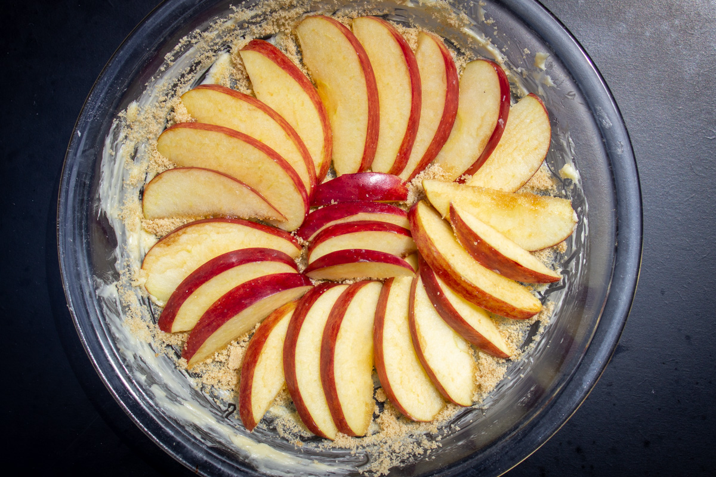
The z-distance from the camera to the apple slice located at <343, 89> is 19.9 cm.
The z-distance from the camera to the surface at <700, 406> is 22.8 cm.
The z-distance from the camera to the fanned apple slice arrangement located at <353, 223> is 19.3 cm.
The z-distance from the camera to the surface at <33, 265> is 22.7 cm.
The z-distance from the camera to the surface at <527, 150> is 20.3 cm.
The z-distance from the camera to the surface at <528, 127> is 20.4 cm.
